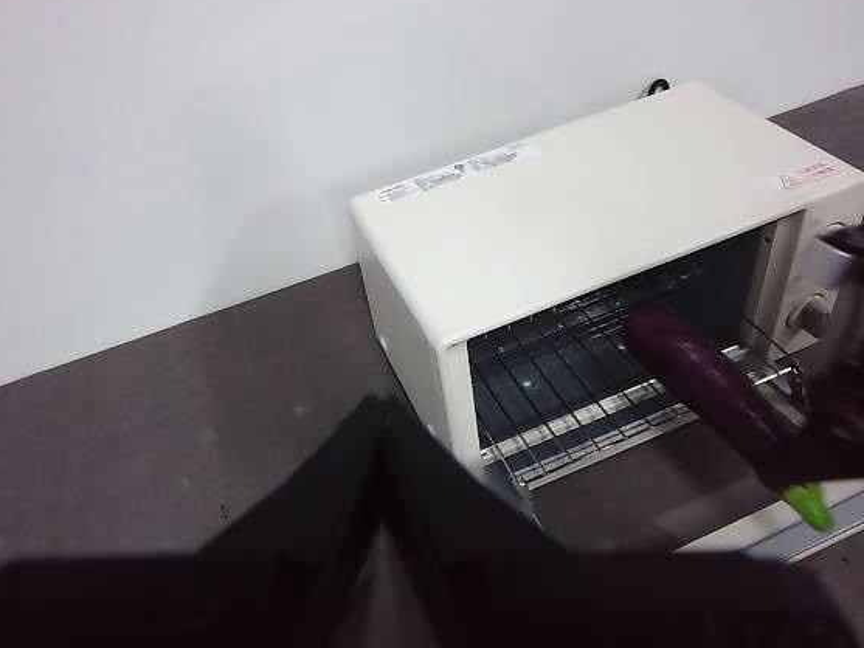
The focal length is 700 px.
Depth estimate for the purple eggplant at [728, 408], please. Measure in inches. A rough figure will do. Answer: 19 in.
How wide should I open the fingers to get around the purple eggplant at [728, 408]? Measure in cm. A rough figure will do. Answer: 4 cm.
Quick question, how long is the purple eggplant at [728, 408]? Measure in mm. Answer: 139 mm.
